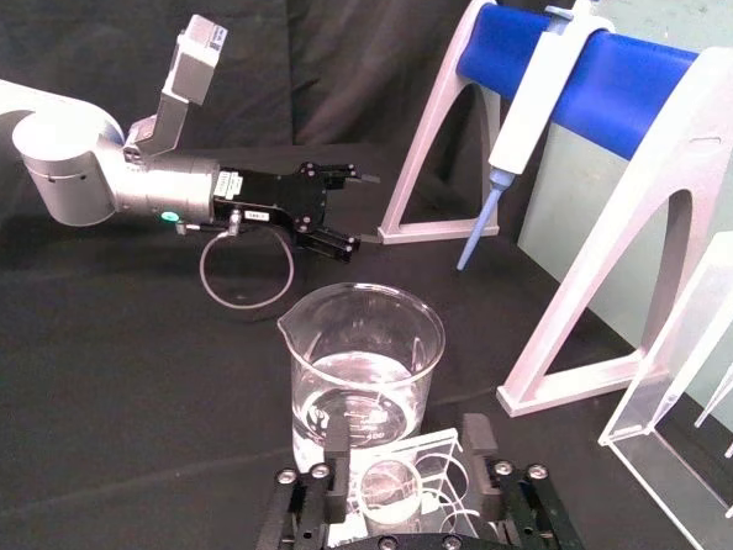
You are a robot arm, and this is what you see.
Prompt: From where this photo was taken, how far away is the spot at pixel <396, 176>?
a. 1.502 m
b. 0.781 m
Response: b. 0.781 m

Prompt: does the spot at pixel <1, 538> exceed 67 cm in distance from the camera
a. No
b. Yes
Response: a. No

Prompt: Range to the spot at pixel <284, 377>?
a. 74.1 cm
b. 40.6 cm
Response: b. 40.6 cm

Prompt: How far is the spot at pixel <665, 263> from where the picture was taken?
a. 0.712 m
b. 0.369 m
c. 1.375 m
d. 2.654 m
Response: b. 0.369 m

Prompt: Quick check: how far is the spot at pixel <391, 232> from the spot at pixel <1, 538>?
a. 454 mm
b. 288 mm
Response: a. 454 mm

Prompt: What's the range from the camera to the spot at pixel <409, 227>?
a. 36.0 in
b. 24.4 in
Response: b. 24.4 in

